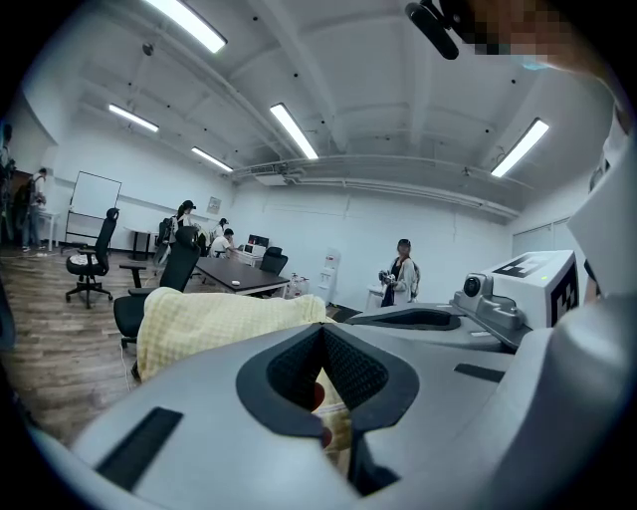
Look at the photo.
Looking at this photo, what's the depth of the spot at x=304, y=143?
[A] 483 cm [B] 2142 cm [C] 229 cm [D] 1017 cm
Answer: [C]
which of the spot at x=407, y=138 and the spot at x=322, y=137 does the camera see from farther away
[A] the spot at x=322, y=137 [B] the spot at x=407, y=138
Answer: [A]
Depth of the spot at x=373, y=192 from the viewer?
[A] 572 cm [B] 223 cm [C] 357 cm [D] 916 cm
Answer: [C]
Work out which of the spot at x=209, y=249 and the spot at x=289, y=174 is closer to the camera.
[A] the spot at x=289, y=174 [B] the spot at x=209, y=249
Answer: [B]
The spot at x=322, y=137 to the spot at x=407, y=138, how far?
[A] 190 cm [B] 382 cm [C] 541 cm [D] 269 cm
Answer: [A]
